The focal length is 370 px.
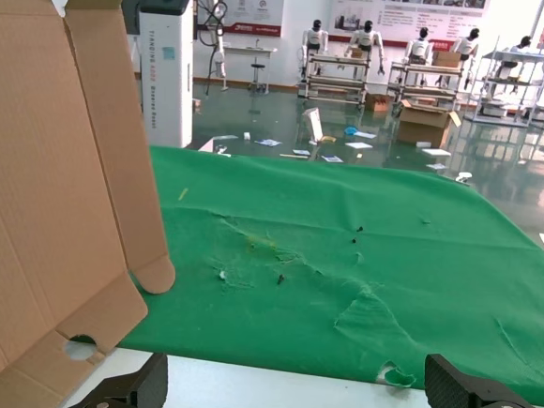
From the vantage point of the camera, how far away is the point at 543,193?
128.55 inches

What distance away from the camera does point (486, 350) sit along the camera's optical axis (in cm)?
33.7

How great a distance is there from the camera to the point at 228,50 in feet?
21.252

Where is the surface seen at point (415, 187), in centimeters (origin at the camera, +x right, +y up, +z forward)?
(27.4, 3.2, 70.7)

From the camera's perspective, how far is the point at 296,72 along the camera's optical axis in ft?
21.674

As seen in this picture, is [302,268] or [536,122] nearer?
[302,268]

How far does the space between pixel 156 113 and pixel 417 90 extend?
13.748ft

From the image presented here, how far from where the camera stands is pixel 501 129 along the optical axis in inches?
194.69

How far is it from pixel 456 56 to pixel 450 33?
0.479m

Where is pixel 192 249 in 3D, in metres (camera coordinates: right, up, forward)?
(-0.100, -0.057, 0.461)

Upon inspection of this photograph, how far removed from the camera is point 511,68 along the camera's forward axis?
4678 mm

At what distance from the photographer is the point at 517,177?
140.09 inches

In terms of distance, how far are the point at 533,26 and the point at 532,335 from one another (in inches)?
228.25

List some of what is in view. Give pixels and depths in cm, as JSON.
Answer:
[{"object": "green cloth", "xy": [340, 253], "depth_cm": 47.7}]

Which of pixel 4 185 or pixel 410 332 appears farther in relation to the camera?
pixel 410 332

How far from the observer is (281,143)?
396.3cm

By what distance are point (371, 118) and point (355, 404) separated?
18.493 ft

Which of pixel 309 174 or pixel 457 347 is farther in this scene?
pixel 309 174
